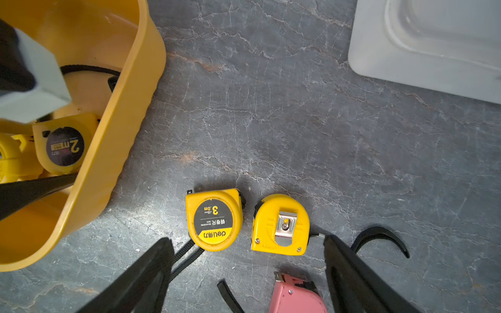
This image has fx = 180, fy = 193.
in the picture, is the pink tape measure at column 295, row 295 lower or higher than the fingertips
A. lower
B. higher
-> A
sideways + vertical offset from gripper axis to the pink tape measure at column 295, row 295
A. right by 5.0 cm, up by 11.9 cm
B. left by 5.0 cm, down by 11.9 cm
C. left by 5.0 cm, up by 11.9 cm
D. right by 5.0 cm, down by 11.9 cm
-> D
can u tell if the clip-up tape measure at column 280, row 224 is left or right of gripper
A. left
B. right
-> B
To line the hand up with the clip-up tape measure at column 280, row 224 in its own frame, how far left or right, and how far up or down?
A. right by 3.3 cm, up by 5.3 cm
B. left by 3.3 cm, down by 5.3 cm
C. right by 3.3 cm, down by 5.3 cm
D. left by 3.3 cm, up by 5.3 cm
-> C
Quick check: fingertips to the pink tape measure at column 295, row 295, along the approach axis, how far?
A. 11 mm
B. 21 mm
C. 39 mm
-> C
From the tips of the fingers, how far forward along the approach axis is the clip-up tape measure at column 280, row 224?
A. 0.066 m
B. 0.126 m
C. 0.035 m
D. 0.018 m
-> A
